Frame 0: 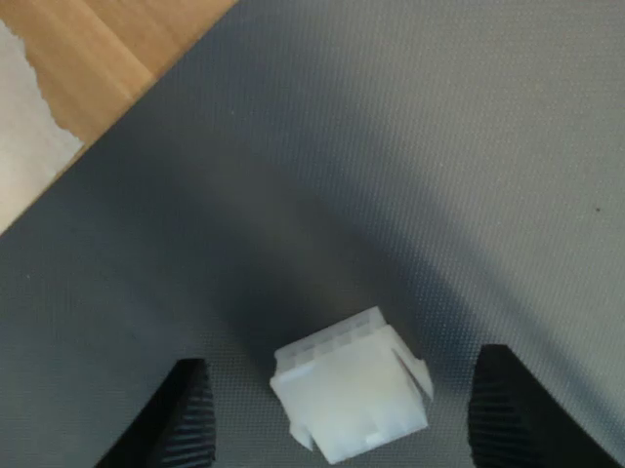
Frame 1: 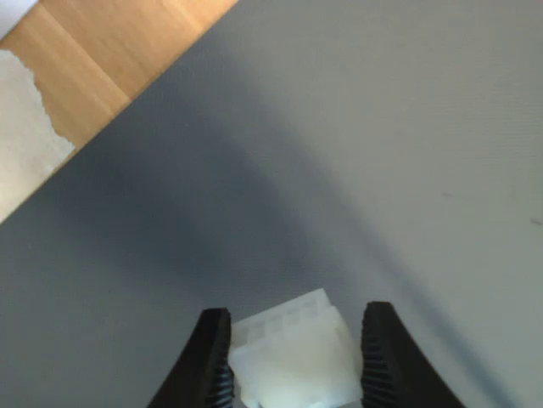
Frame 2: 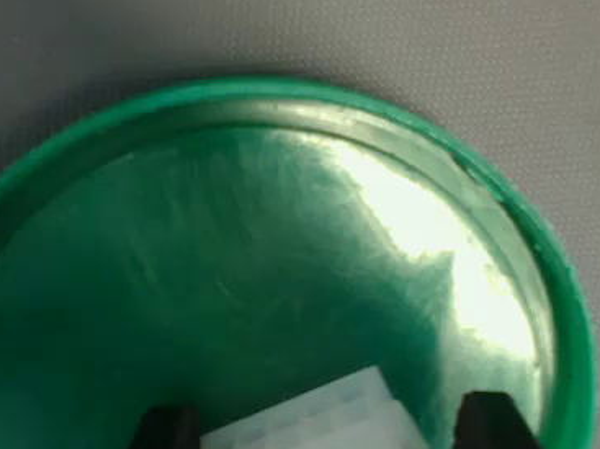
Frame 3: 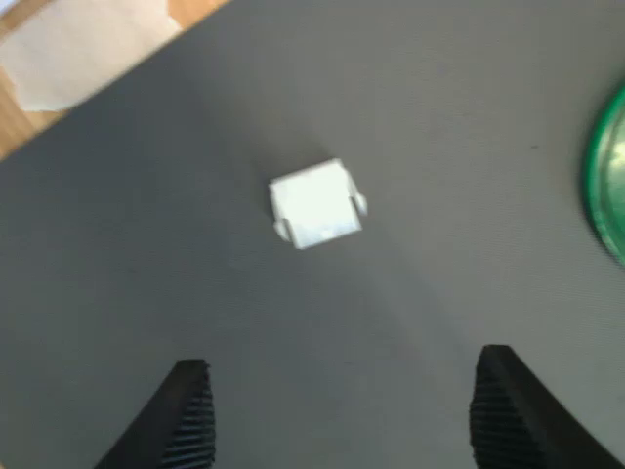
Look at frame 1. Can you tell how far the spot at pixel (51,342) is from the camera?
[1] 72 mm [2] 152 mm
[2] 152 mm
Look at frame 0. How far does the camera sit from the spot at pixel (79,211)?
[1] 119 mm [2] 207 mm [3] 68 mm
[1] 119 mm
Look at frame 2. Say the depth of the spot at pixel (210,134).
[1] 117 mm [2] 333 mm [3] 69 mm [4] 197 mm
[1] 117 mm
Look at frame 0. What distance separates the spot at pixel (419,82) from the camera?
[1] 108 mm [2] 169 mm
[1] 108 mm
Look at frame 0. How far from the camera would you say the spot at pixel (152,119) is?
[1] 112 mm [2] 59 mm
[1] 112 mm
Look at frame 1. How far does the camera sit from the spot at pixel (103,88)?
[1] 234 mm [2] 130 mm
[2] 130 mm
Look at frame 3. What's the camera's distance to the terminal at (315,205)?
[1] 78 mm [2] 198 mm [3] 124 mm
[2] 198 mm
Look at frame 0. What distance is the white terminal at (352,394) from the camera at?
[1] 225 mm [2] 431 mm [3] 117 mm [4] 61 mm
[3] 117 mm
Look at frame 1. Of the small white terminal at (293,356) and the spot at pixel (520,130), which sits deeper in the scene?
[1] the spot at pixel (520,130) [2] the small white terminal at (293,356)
[1] the spot at pixel (520,130)
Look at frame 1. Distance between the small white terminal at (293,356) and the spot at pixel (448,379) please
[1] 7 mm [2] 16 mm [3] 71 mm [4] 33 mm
[3] 71 mm
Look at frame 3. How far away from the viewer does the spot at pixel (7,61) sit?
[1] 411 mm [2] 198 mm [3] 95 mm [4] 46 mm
[2] 198 mm
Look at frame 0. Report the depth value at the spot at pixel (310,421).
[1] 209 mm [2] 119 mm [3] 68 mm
[2] 119 mm
